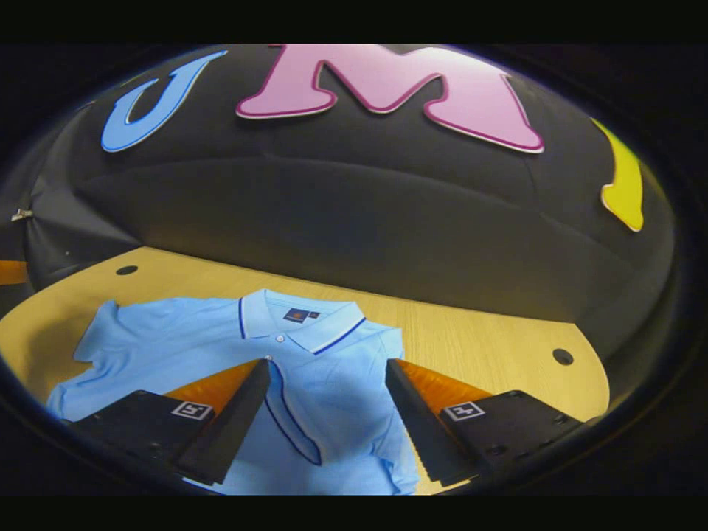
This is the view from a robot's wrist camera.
(1) What's the z-distance of pixel (417, 399) from the camera (centimetres)? Leave out the unit.
Solution: 8.8
(2) Pixel (234, 159) — depth (centimetres)? Leave out the unit.
Solution: 25.9
(3) depth of pixel (298, 231)
(in centimetres) Leave out the unit.
Solution: 33.2
(4) Camera distance of pixel (266, 444) (centimetres)? Leave out the unit.
Solution: 11.3
(5) If I'm looking through this camera, how far away is pixel (146, 243) (centimetres)? Leave out the unit.
Solution: 41.1
(6) Which one is more in the foreground, pixel (285, 188) or pixel (307, 134)?
Solution: pixel (307, 134)
